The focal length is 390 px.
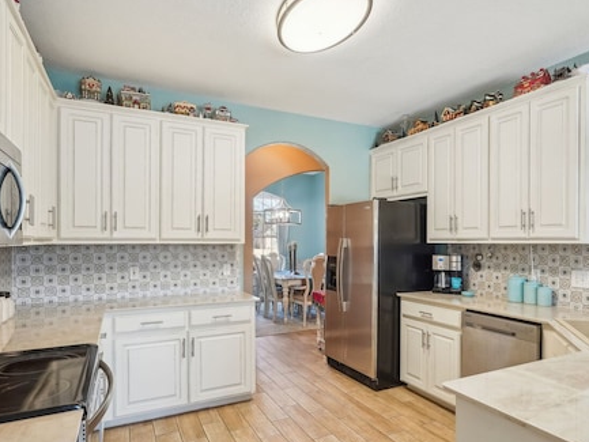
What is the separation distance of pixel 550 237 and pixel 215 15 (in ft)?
8.12

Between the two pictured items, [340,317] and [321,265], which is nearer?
[340,317]

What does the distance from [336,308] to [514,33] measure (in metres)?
2.75

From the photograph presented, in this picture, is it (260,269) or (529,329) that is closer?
(529,329)

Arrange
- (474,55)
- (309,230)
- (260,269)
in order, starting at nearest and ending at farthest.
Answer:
(474,55) → (260,269) → (309,230)

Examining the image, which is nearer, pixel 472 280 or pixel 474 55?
pixel 474 55

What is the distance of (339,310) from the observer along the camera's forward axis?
388 centimetres

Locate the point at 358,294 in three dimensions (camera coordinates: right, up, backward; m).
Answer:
(0.60, -0.69, -3.58)

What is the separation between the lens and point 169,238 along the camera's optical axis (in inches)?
128

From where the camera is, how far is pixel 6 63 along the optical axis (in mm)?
1717

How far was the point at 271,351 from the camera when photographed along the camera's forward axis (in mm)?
4675

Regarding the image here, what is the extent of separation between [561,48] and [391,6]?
1.32m

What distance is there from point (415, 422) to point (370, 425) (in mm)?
334

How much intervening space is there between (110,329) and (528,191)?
3.04 meters

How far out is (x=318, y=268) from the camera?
19.2ft

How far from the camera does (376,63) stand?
287 centimetres

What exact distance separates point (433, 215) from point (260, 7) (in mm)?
2144

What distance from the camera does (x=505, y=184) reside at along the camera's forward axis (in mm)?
2737

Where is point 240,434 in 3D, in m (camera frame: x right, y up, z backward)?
(-0.36, -1.46, -2.66)

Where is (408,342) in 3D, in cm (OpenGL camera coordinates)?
(100, -106, -329)

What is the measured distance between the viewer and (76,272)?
10.7 feet

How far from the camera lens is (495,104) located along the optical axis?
2916 mm

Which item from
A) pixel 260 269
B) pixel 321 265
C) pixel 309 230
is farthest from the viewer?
pixel 309 230
